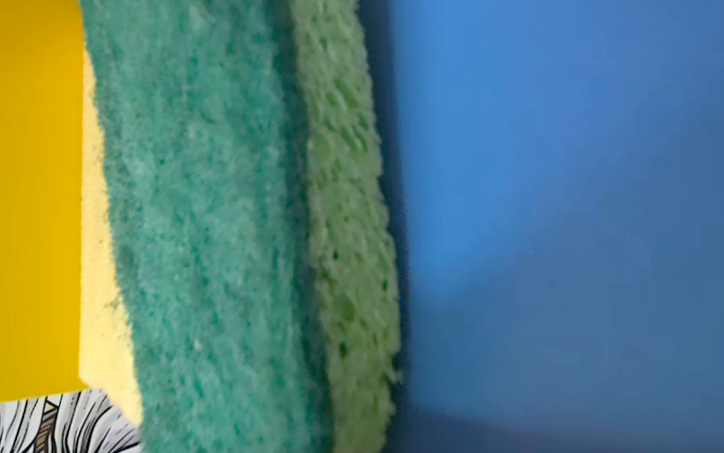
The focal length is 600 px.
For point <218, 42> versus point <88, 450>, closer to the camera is point <218, 42>.
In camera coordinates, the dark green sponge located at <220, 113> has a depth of 91 mm.
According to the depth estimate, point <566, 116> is 71 mm from the camera.
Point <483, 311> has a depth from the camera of 83 mm.
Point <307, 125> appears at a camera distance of 82 mm.
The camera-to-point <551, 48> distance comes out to 71 mm.
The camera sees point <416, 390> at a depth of 94 mm.
